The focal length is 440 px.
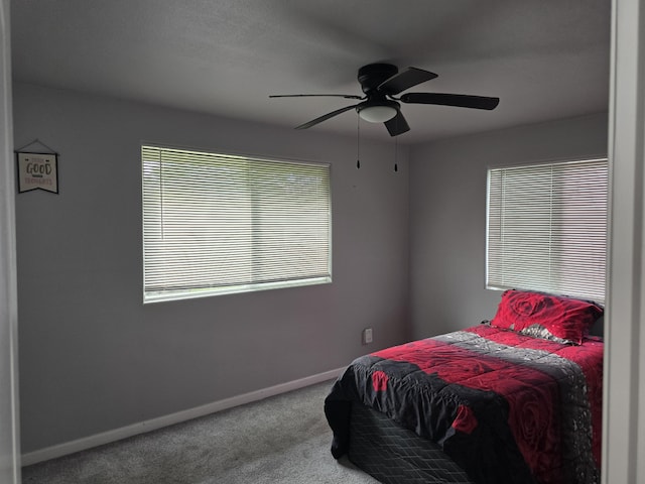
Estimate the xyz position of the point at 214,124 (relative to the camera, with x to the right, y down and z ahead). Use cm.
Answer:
(-86, -93, 347)

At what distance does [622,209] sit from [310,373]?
389cm

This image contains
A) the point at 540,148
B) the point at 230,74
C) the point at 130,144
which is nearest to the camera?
the point at 230,74

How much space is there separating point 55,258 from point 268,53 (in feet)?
6.23

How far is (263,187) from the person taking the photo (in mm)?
3805

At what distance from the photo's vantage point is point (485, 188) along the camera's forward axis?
4.14 m

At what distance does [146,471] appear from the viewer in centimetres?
271

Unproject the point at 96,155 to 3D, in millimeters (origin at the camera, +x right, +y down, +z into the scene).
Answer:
(-1531, -583, 2955)

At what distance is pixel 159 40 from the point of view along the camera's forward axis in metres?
2.05

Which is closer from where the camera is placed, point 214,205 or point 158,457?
point 158,457

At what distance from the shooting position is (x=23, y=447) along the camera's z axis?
9.04 feet

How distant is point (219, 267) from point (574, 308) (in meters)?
2.79

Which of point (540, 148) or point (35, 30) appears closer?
point (35, 30)

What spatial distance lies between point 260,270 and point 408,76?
2.32 meters

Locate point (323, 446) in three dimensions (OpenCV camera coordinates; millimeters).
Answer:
(3, 1408, 3014)

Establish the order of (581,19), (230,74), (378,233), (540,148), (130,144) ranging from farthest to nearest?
(378,233)
(540,148)
(130,144)
(230,74)
(581,19)

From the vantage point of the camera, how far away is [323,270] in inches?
167

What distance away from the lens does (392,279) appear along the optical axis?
475 cm

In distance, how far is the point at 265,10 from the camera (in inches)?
69.9

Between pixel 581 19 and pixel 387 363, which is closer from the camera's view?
pixel 581 19

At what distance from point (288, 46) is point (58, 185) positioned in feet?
5.86

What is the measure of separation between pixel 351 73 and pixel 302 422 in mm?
2528

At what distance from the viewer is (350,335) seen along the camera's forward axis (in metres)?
4.41
